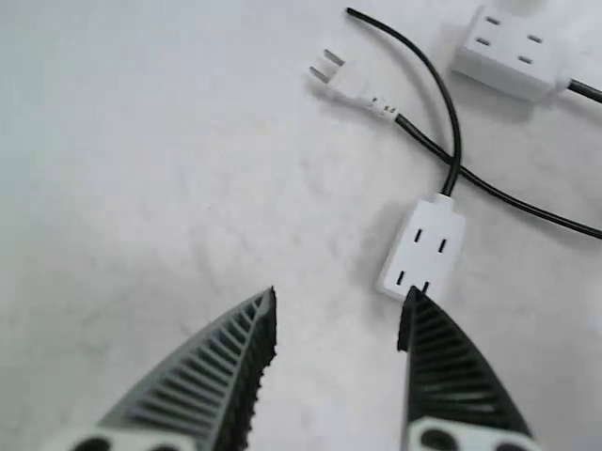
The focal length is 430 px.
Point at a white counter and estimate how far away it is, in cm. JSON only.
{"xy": [141, 170], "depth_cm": 21.3}
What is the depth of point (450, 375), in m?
0.095
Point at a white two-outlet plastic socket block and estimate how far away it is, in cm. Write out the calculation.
Position in the image: (423, 246)
Edge pixels: (395, 239), (455, 260)
Apparent size = √((455 - 395)² + (260 - 239)²) = 64 px
Actual size ≈ 2.7 cm
Distance = focal length × actual size / apparent size = 430 × 2.7 / 64 = 18.1 cm
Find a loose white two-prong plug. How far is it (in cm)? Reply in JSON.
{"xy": [351, 82], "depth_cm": 20.2}
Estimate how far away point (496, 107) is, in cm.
20.0
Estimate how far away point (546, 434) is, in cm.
19.4
